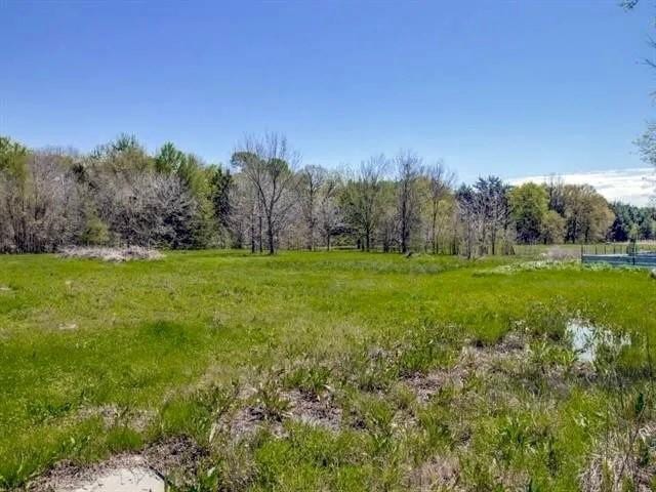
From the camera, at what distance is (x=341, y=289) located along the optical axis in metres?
16.5

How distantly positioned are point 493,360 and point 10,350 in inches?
325

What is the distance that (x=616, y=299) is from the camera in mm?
13312

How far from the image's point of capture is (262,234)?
51.8 meters

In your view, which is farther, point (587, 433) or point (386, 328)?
point (386, 328)

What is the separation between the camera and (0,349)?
781 centimetres

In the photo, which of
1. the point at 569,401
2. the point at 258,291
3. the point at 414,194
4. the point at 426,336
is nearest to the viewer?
the point at 569,401

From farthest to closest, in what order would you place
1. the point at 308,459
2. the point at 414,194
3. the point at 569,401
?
the point at 414,194
the point at 569,401
the point at 308,459

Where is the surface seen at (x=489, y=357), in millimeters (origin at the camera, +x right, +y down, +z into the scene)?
(2860, 1970, 8008)

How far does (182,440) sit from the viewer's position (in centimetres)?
474

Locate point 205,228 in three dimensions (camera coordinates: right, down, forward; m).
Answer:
(-15.34, -2.25, 56.62)

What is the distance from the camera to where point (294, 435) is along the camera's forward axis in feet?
15.6

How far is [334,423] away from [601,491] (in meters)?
2.66

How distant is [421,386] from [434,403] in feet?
2.71

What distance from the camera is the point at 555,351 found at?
26.0ft

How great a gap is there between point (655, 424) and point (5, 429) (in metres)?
7.06

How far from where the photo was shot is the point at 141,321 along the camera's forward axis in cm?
1016

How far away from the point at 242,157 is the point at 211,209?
16049mm

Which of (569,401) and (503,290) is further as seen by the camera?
(503,290)

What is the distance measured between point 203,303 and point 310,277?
8.33 m

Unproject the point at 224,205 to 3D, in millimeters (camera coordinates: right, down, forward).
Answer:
(-14129, -5553, 62000)

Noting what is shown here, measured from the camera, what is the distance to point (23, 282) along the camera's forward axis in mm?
15961
